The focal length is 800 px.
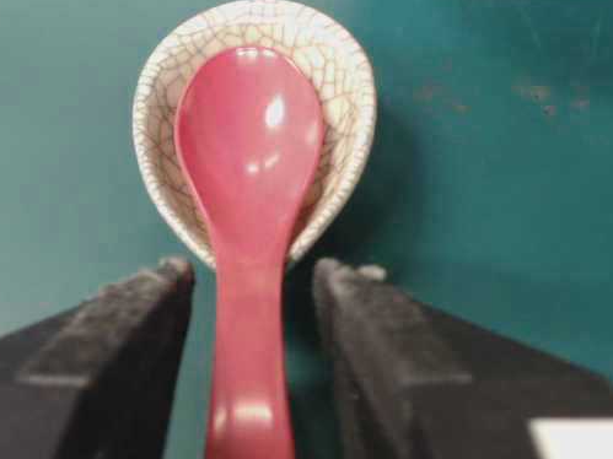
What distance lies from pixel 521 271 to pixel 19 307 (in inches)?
5.02

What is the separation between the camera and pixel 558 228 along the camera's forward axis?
0.213 meters

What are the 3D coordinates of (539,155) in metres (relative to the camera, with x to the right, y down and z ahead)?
(0.065, -0.021, 0.227)

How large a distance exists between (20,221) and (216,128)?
0.196ft

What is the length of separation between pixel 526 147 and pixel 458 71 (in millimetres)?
34

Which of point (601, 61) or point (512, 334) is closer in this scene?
point (512, 334)

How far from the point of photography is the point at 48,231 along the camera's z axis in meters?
0.212

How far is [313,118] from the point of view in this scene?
205 millimetres

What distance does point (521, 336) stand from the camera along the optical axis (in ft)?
0.638

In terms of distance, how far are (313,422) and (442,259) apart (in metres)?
0.056

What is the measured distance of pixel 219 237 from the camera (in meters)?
0.185

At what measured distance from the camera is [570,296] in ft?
0.659

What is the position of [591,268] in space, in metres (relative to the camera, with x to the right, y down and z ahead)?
(0.072, 0.010, 0.206)

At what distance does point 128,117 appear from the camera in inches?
9.28

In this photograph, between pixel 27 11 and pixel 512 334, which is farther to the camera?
pixel 27 11

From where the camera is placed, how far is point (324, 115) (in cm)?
21.3

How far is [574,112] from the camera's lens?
237mm

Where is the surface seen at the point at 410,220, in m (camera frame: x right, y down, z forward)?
(0.028, -0.002, 0.215)

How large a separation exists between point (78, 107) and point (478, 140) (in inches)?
4.66

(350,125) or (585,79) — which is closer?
(350,125)

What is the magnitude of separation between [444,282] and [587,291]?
35 millimetres
